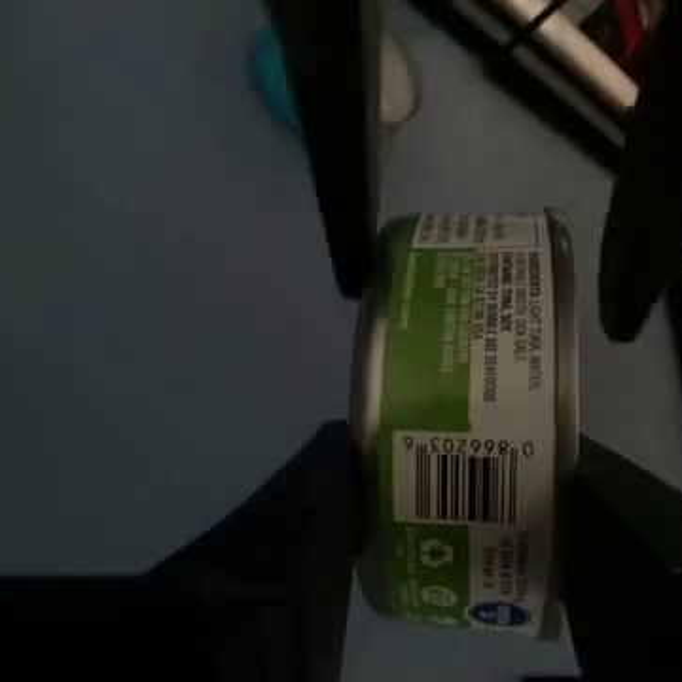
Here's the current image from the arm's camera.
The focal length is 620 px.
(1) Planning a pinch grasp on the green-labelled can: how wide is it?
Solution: about 3.3 cm
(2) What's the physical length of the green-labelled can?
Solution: about 7.3 cm
